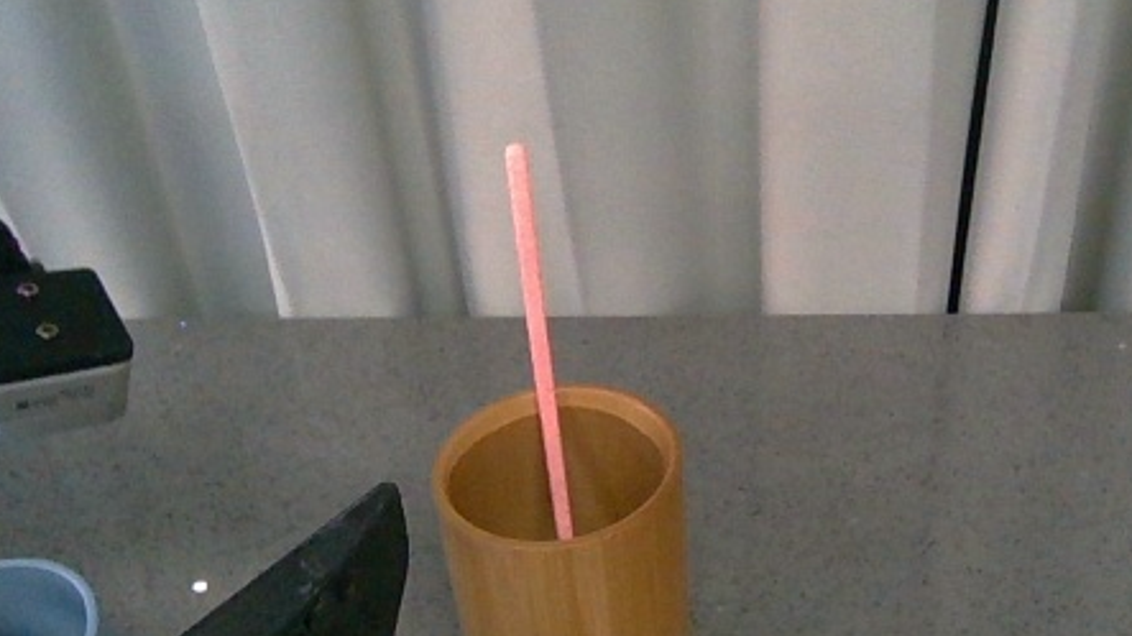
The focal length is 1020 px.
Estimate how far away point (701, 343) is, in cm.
62.3
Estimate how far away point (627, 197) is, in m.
0.619
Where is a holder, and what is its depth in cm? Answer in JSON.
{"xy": [566, 606], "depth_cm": 31.1}
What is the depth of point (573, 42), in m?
0.556
